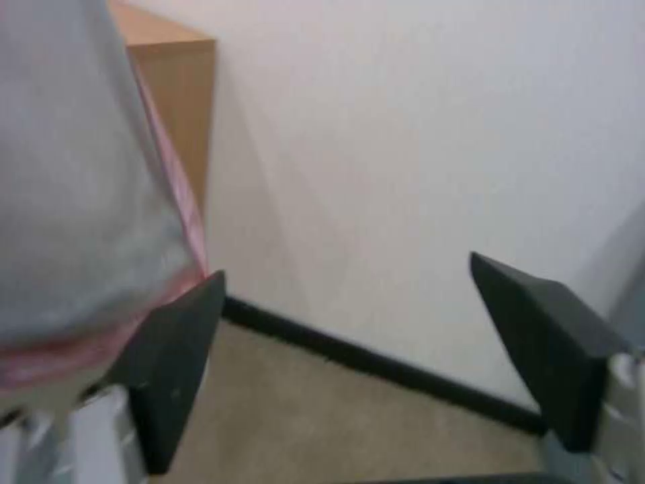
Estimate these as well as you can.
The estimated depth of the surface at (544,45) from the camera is 508 millimetres.
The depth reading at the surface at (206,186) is 651 millimetres.
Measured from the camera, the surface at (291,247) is 683 millimetres away.
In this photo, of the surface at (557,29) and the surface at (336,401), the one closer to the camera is the surface at (557,29).
